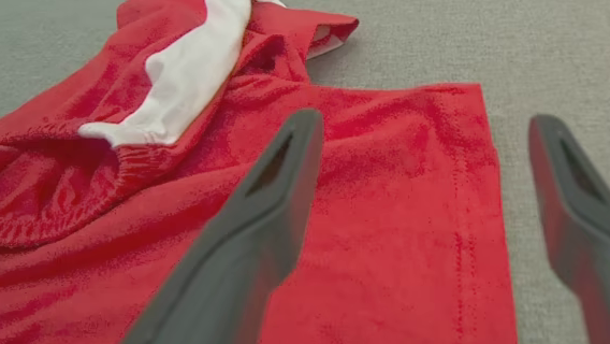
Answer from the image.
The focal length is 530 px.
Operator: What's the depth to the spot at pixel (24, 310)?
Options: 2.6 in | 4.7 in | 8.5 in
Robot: 8.5 in
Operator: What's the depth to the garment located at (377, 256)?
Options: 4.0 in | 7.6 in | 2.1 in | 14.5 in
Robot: 7.6 in
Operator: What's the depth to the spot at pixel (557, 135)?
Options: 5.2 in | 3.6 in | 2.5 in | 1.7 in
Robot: 3.6 in
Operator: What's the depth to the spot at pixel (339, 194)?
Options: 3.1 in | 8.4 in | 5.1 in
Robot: 8.4 in
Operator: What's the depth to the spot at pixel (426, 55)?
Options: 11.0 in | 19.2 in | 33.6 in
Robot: 11.0 in
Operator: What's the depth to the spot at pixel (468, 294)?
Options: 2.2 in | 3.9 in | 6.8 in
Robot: 6.8 in
